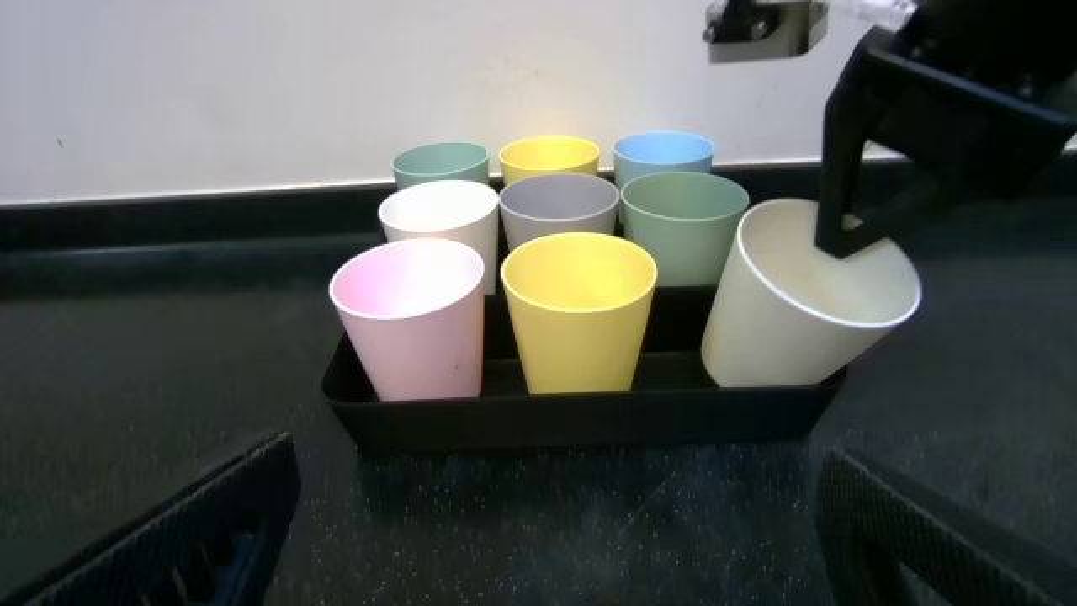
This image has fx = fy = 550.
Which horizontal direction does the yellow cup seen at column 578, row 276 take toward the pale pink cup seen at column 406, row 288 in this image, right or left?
Left.
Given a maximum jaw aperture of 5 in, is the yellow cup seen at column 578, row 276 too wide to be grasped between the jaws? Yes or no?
No.
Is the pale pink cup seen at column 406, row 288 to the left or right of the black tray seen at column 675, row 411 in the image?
Left.
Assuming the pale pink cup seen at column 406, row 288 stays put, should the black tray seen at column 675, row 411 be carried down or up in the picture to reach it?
Up.
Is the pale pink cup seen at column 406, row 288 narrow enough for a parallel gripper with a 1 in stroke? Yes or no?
No.
